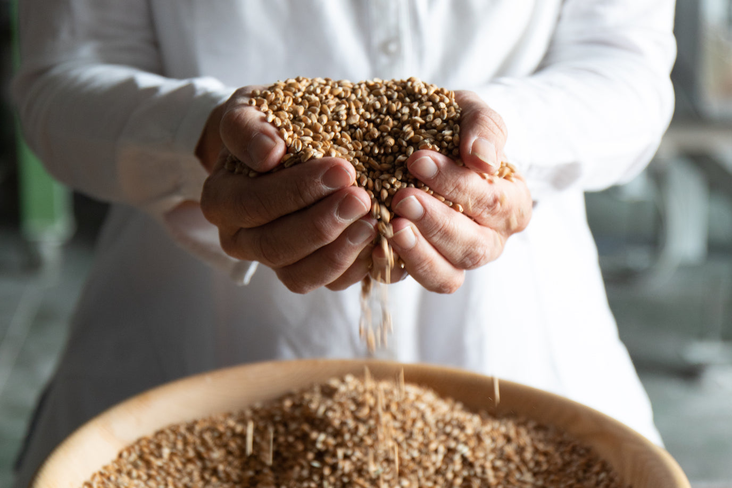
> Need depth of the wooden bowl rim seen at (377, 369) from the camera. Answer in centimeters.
61.6 cm
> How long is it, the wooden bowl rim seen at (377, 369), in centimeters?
32.0 cm
